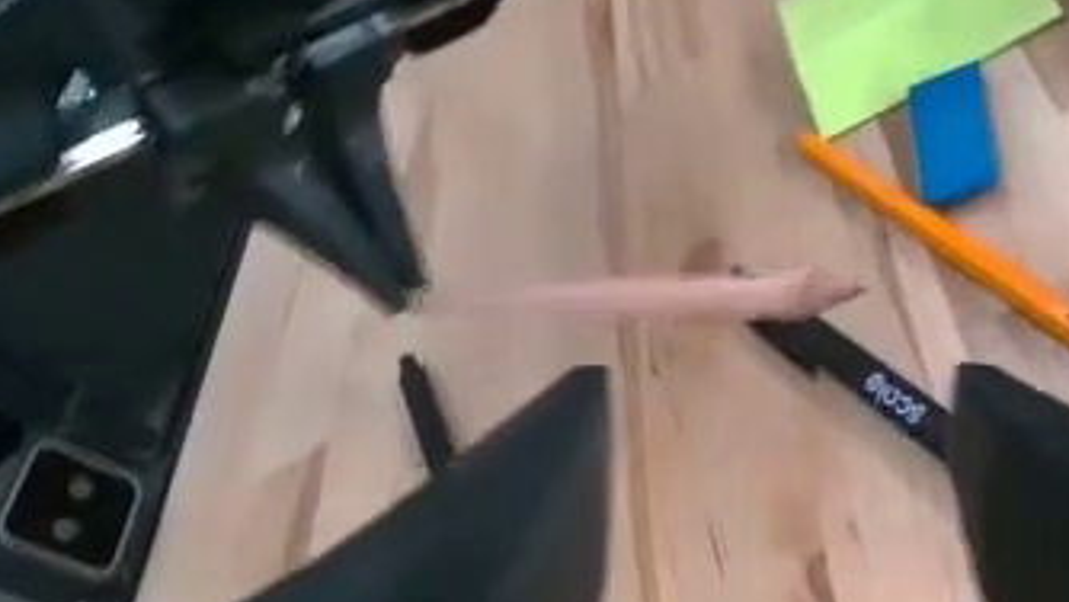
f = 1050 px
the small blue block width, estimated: 2.0 centimetres
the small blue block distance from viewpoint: 28.0 centimetres
